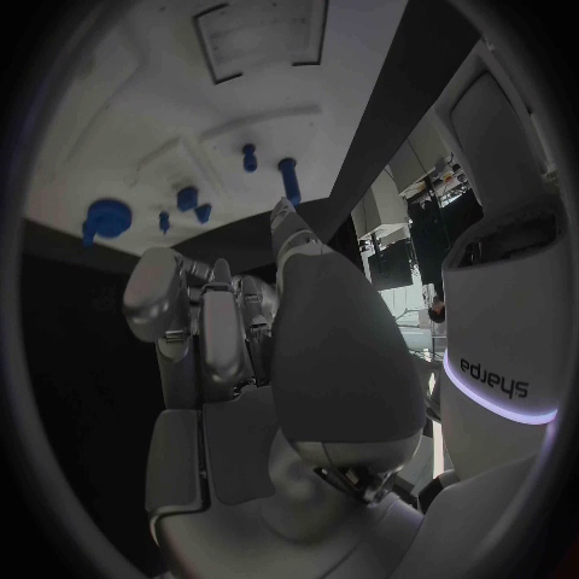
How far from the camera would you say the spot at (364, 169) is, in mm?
Approx. 218 millimetres.
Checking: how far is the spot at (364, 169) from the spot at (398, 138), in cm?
Approx. 7.1 centimetres.
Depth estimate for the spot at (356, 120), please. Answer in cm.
Approx. 12.8 centimetres.
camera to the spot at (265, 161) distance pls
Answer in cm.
Approx. 15.7 centimetres.
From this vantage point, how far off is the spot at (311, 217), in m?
Approx. 0.352 metres.
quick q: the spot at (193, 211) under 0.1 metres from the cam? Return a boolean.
False
